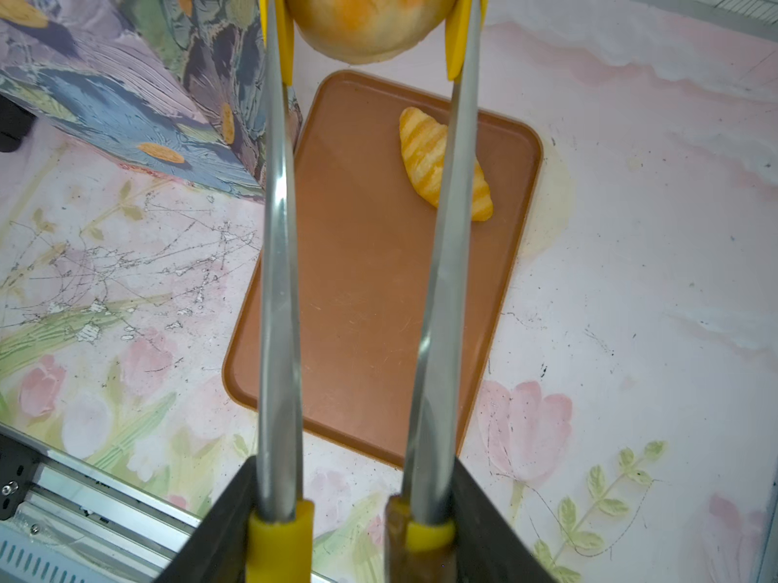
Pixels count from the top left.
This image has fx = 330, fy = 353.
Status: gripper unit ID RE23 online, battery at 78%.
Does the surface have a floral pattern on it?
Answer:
Yes, it is printed with flowers and leaves.
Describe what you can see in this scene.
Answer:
A gripper with two long metallic fingers and yellow tips holds a bread-like item at the top of the view. Below it, a tray with a striped pastry-like item on it rests on a worn, patterned surface. A box-like object with a painted-looking design stands at the upper left, and metal rails are visible at the lower left.
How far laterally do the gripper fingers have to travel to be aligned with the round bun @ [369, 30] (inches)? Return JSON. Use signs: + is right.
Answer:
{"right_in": 0.2}
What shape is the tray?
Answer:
Rectangular with rounded corners
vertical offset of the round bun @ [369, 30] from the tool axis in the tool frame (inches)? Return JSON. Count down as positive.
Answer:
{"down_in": -4.2}
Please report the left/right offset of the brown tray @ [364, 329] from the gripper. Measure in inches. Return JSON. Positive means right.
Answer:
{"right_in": 0.7}
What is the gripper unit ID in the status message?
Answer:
RE23
